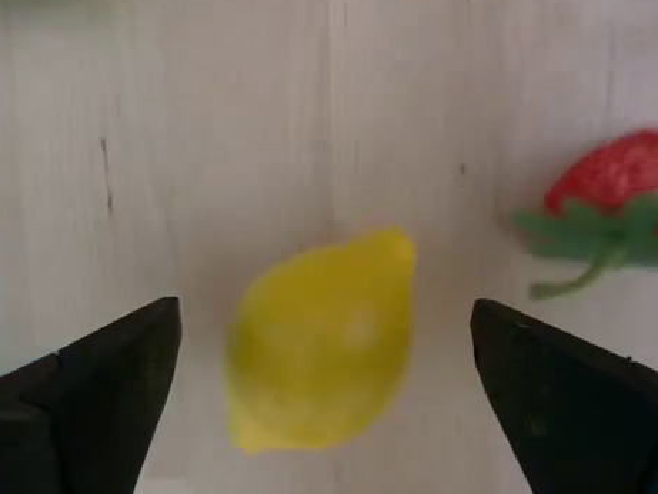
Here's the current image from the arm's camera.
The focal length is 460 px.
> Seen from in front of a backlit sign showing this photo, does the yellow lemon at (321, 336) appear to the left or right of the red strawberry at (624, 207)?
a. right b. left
b. left
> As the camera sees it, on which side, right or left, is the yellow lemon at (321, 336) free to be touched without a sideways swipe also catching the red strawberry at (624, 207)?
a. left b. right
a. left
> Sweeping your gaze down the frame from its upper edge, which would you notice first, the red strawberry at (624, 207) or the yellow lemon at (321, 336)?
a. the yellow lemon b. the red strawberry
b. the red strawberry
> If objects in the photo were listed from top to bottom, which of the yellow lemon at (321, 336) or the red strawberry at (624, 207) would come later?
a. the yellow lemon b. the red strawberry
a. the yellow lemon
